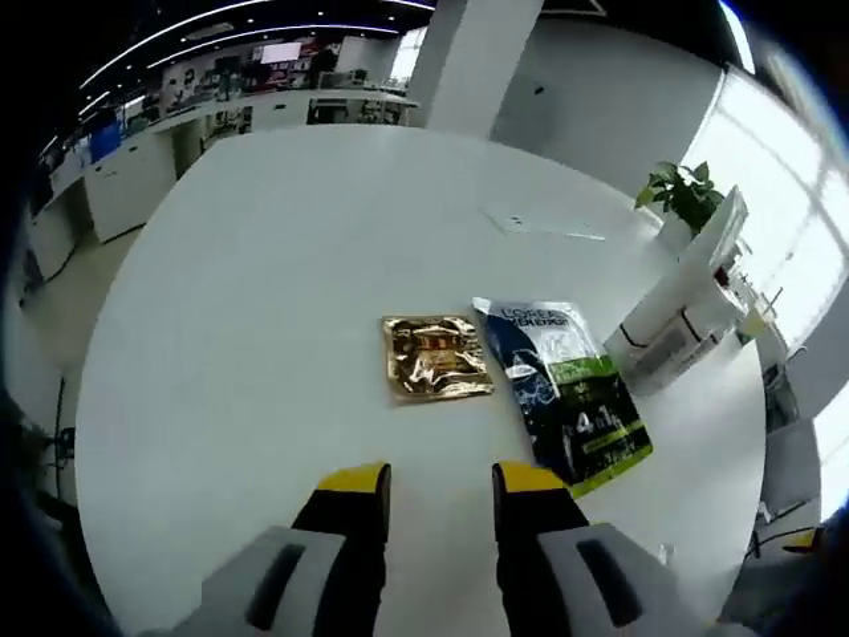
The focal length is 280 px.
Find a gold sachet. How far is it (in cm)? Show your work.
Position in the image: (434, 356)
Edges: (386, 361), (483, 352)
Apparent size = √((483 - 386)² + (361 - 352)²) = 97 px
True size ≈ 6.1 cm
Distance from the camera = focal length × true size / apparent size = 280 × 6.1 / 97 = 17.6 cm
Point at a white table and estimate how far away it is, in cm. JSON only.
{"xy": [252, 305], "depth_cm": 15.5}
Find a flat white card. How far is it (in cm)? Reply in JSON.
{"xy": [544, 223], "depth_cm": 36.6}
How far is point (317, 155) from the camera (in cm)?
35.0
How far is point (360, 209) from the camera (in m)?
0.260
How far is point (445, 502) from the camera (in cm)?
11.7
